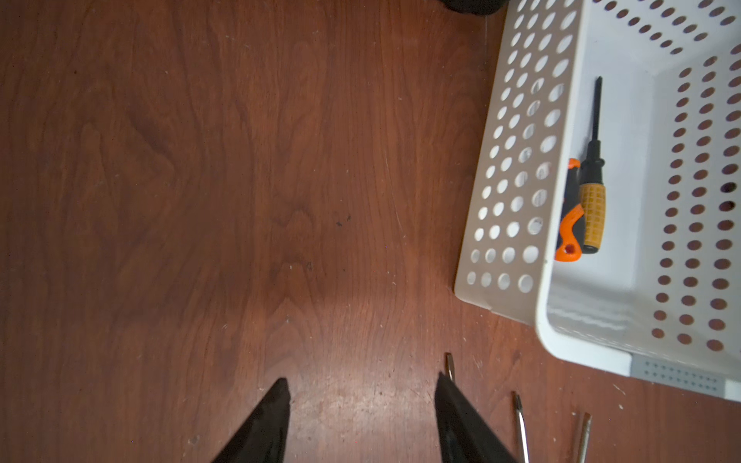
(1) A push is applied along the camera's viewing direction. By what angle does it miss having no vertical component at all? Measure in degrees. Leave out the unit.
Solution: 74
